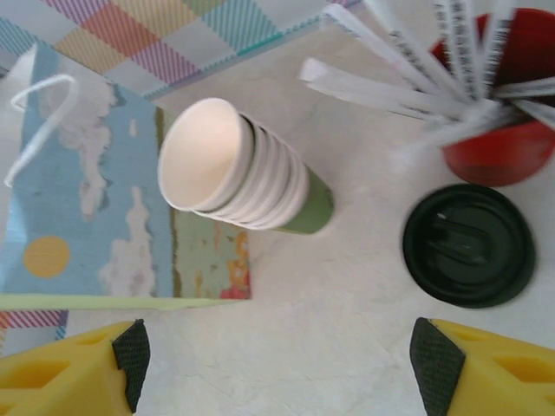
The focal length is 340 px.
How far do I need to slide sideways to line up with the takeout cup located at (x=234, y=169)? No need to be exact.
3 centimetres left
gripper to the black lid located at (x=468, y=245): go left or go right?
Right
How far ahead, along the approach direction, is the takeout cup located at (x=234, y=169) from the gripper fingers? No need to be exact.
About 15 centimetres
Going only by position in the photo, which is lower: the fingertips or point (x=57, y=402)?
Point (x=57, y=402)
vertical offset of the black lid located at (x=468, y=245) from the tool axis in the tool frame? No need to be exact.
7 centimetres down
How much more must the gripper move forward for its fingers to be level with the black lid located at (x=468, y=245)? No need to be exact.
About 15 centimetres
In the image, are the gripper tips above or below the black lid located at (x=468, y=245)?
Below
